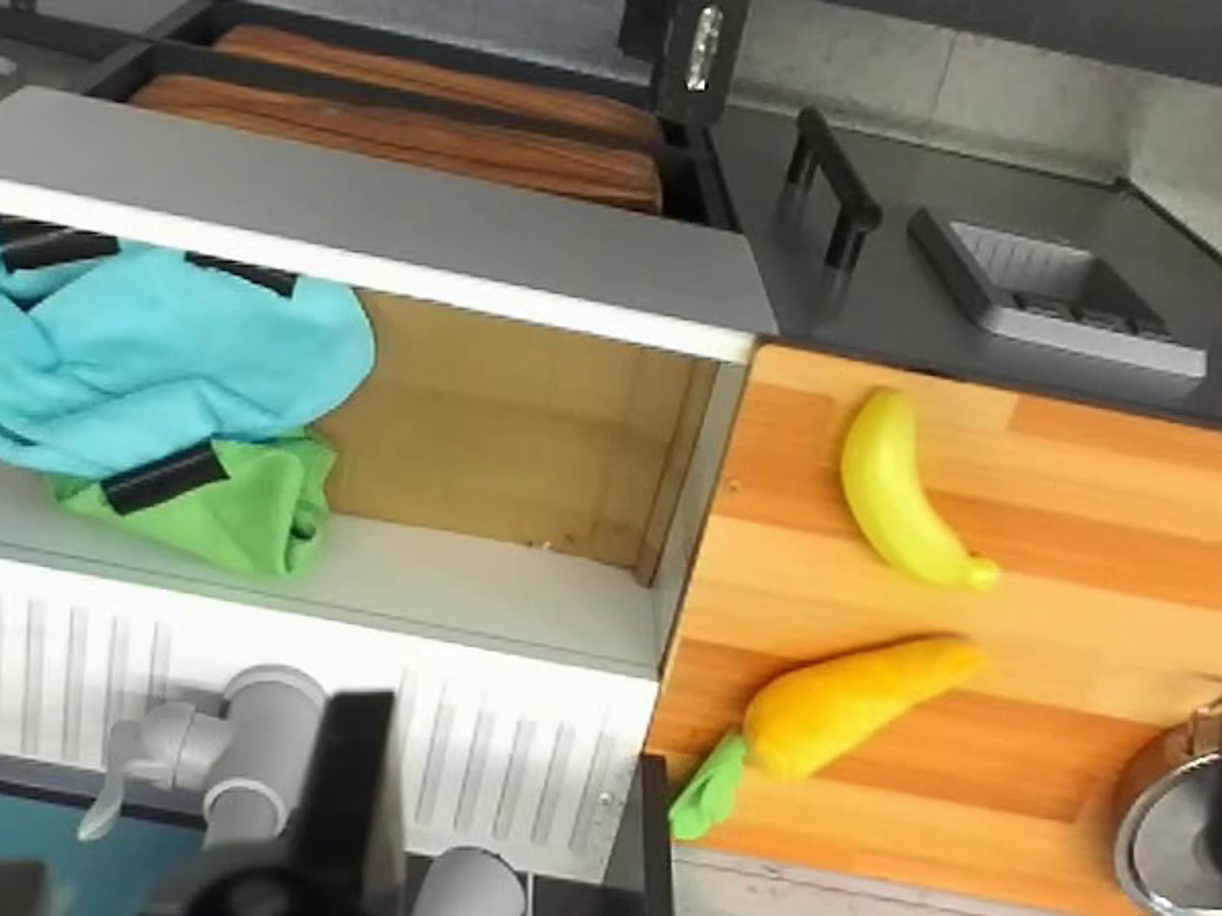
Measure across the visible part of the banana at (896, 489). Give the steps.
Real size: about 9.0 cm
Opposite edges: (854, 408), (948, 588)
Size in pixels = sqrt((948 - 854)^2 + (588 - 408)^2) = 203 px
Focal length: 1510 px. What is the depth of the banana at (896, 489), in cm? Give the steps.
Distance = focal length * real size / size in pixels = 1510 * 9.0 / 203 = 66.9 cm
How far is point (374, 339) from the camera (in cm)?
72.5
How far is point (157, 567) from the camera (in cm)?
68.9
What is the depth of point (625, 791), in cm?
72.4
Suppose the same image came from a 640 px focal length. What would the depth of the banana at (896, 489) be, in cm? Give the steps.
Distance = focal length * real size / size in pixels = 640 * 9.0 / 203 = 28.4 cm
